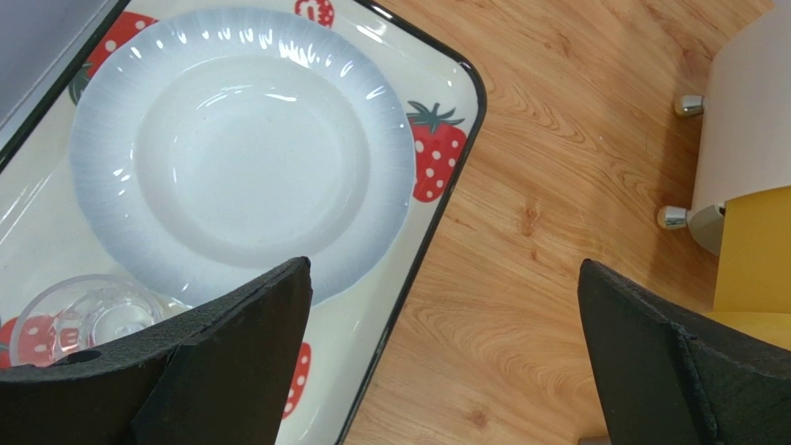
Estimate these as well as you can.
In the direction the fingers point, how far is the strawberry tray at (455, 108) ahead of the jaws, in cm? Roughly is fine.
25 centimetres.
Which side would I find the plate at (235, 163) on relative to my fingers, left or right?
Left.
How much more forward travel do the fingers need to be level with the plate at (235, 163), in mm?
156 millimetres.
